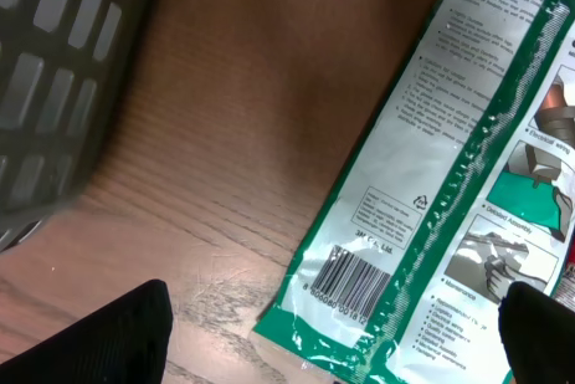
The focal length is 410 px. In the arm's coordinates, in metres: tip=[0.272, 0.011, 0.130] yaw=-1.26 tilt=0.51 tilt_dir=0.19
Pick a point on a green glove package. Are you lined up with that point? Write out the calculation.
Green glove package: pixel (560, 24)
Where the gripper would land: (312, 236)
Error right in the picture ≈ 0.136 m
Error up in the picture ≈ 0.119 m
Picture right, in the arm's axes = (cos(yaw), sin(yaw)) = (cos(-1.26), sin(-1.26)) = (0.306, -0.952)
Picture up, in the arm's axes = (-sin(yaw), cos(yaw)) = (0.952, 0.306)
Move = error right * picture right + error up * picture up = 0.136 * (0.306, -0.952) + 0.119 * (0.952, 0.306) = (0.155, -0.093) m
New position = tip + move = (0.272, 0.011) + (0.155, -0.093) = (0.427, -0.082) m
Distance to move = sqrt(0.155^2 + (-0.093)^2) = 0.181 m
Lined up (within 0.02 m)? 0.181 >= 0.02, so no
